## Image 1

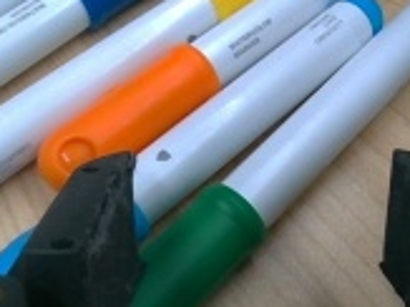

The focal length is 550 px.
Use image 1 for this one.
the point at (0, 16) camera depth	15 cm.
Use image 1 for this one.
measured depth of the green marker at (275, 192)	12 cm.
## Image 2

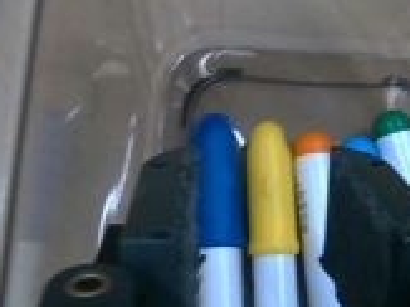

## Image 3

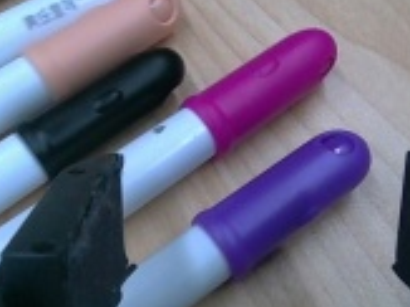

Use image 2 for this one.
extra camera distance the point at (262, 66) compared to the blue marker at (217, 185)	3 cm.
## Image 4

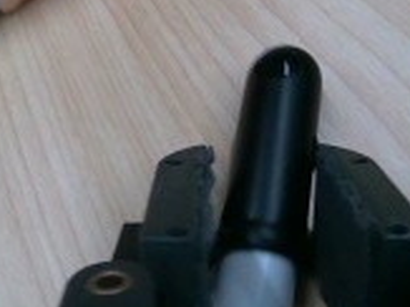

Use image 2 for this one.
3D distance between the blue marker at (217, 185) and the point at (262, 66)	6 cm.
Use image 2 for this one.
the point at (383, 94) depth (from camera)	22 cm.
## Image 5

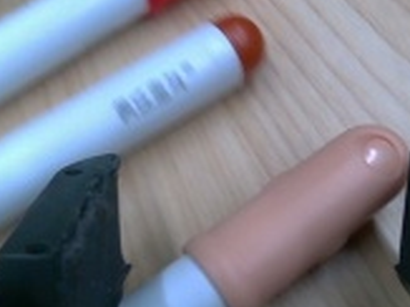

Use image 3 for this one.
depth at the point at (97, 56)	15 cm.
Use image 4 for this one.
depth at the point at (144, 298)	6 cm.
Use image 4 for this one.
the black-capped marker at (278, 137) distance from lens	9 cm.
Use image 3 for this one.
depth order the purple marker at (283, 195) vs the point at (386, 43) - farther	The point at (386, 43).
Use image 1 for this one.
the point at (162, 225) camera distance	13 cm.
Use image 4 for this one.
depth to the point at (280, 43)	13 cm.
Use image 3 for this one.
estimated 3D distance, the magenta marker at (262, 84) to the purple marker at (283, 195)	3 cm.
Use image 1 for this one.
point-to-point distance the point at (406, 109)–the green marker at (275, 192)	5 cm.
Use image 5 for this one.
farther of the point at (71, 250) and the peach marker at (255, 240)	The peach marker at (255, 240).
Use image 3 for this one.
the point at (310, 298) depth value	13 cm.
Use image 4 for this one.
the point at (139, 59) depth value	13 cm.
